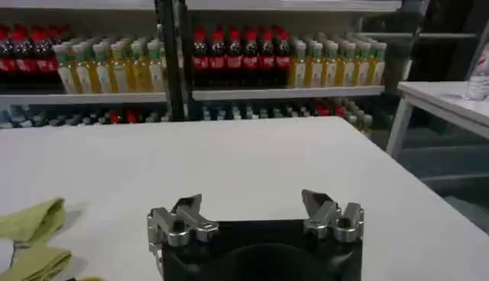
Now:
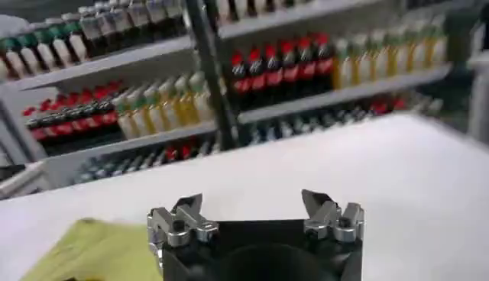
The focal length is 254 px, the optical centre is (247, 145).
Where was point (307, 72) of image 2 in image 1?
[266, 64]
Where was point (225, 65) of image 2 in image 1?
[186, 38]
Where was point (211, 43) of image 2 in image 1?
[176, 11]
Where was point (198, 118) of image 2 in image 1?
[150, 87]
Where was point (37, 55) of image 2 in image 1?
out of view
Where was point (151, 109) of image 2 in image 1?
[99, 66]
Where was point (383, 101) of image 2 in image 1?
[327, 106]
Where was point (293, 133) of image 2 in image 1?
[243, 119]
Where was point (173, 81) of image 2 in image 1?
[128, 41]
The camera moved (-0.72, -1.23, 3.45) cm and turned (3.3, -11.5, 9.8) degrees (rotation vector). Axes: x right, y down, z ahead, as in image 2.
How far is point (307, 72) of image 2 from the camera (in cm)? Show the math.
Match in image 1: (266, 64)
Lens distortion: small
Without the rotation = (266, 64) rotated by (-3.3, 11.5, -9.8) degrees = (304, 71)
Shift in x = 304 - 307 = -3 px, too small to triangulate
Depth by eye ≈ 104.1 cm
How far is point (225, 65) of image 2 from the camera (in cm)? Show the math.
Match in image 1: (186, 38)
Lens distortion: small
Without the rotation = (186, 38) rotated by (-3.3, 11.5, -9.8) degrees = (224, 65)
Shift in x = 224 - 225 = -1 px, too small to triangulate
Depth by eye ≈ 104.4 cm
